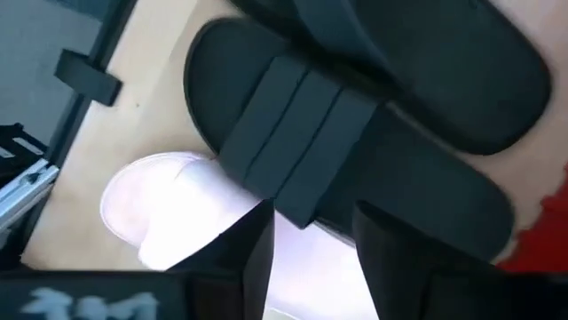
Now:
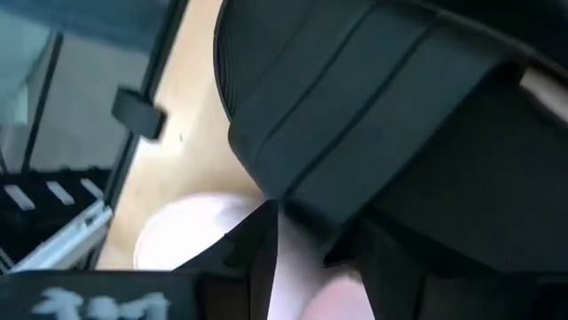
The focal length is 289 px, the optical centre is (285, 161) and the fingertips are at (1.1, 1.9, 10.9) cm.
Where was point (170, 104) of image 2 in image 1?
[125, 74]
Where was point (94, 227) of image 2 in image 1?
[39, 185]
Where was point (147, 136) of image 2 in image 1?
[100, 101]
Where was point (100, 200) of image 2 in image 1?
[42, 158]
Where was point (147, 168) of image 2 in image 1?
[101, 130]
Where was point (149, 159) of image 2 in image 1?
[103, 122]
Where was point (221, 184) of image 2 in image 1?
[176, 145]
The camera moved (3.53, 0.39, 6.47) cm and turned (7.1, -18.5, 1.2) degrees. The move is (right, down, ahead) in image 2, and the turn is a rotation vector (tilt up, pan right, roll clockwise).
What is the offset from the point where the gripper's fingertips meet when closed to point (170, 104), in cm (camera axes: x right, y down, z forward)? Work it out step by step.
Same point in image 1: (125, 74)
Lens distortion: small
With the camera's turn undone = (125, 74) rotated by (-7.1, 18.5, -1.2) degrees = (233, 121)
Disparity in x = 233 - 170 = 63 px
Pixels from centre = 233 - 285 = -52 px
Depth = (focal length × move right - pixels from centre × move ahead) / disparity = (289 × 3.53 - (-52) × 6.47) / 63 = (1020.17 - (-336.44)) / 63 = 1356.61 / 63 = 21.5 cm
Right of the camera = (x - centre x) × depth / focal length = (170 - 285) × 21.5 / 289 = -8.6 cm
Down from the camera = (y - centre y) × depth / focal length = (104 - 161) × 21.5 / 289 = -4.2 cm
From the fingertips = (right, down, depth) - fingertips = (-8.6, -4.2, 21.5) - (1.1, 1.9, 10.9) = (-9.7, -6.1, 10.6) cm
If I closed now, would that point be between the fingertips? no
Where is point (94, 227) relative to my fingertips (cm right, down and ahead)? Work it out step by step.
Same point in image 1: (39, 185)
Lens distortion: small
With the camera's turn undone = (39, 185) rotated by (-7.1, 18.5, -1.2) degrees = (167, 218)
Disparity in x = 167 - 94 = 73 px
Pixels from centre = 167 - 285 = -118 px
Depth = (focal length × move right - pixels from centre × move ahead) / disparity = (289 × 3.53 - (-118) × 6.47) / 73 = (1020.17 - (-763.46)) / 73 = 1783.63 / 73 = 24.4 cm
Right of the camera ≈ -16.3 cm
Down from the camera ≈ 5.6 cm
From the fingertips = (right, down, depth) - fingertips = (-16.3, 5.6, 24.4) - (1.1, 1.9, 10.9) = (-17.4, 3.7, 13.5) cm
If I closed now, would that point be between the fingertips? no
